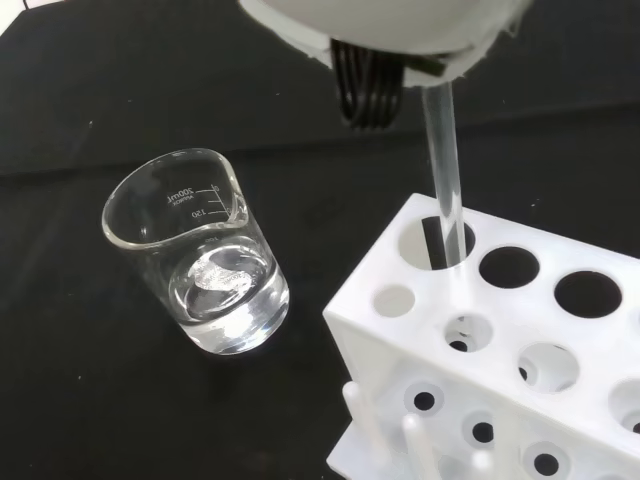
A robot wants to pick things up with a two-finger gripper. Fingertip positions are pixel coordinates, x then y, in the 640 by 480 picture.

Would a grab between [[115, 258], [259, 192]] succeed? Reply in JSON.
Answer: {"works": true}

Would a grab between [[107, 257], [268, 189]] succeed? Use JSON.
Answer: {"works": true}

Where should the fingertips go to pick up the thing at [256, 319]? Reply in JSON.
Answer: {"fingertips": [[112, 282], [267, 191]]}

